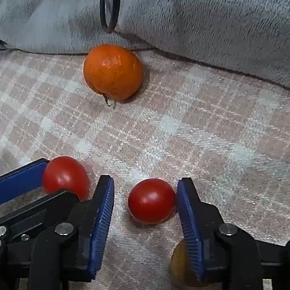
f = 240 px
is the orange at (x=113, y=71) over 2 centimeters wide Yep.
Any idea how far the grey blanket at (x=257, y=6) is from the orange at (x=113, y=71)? 9.1 centimeters.
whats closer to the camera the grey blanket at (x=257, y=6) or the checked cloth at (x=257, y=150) The grey blanket.
